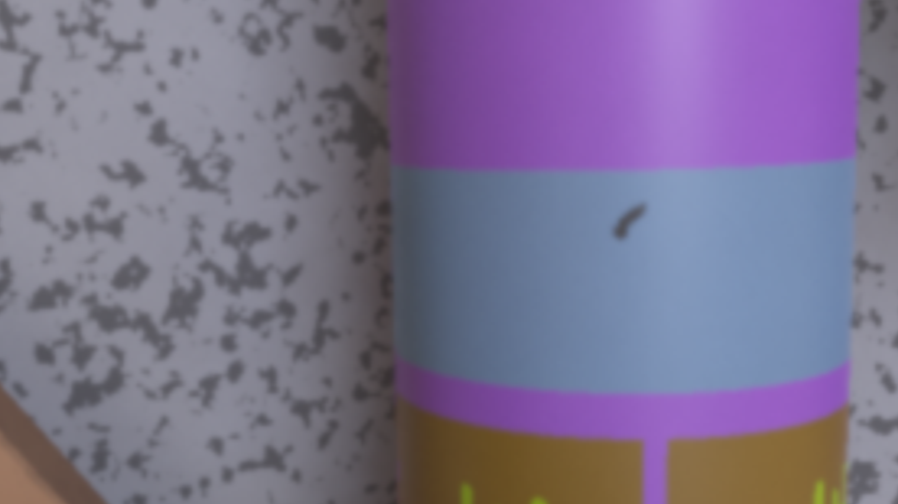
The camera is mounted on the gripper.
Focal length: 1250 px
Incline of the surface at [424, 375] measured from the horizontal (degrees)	71°
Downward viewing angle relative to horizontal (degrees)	77°
